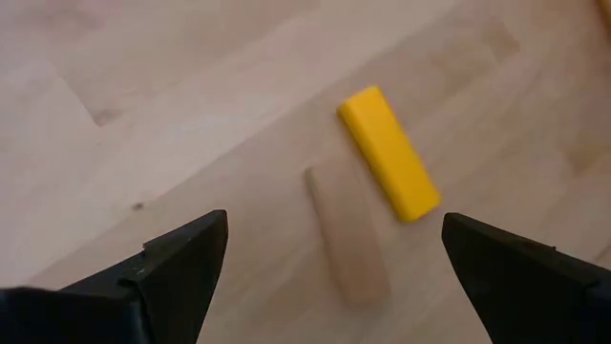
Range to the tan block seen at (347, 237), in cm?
The range from the camera to the tan block seen at (347, 237) is 17.5 cm.
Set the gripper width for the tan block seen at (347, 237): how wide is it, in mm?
From the image, the width of the tan block seen at (347, 237) is estimated at 30 mm.
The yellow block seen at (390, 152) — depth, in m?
The distance from the camera to the yellow block seen at (390, 152) is 0.170 m.
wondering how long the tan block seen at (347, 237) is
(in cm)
The physical length of the tan block seen at (347, 237) comes to roughly 8.4 cm.
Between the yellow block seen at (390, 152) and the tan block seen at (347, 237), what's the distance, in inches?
From the yellow block seen at (390, 152) to the tan block seen at (347, 237) it is 2.1 in.
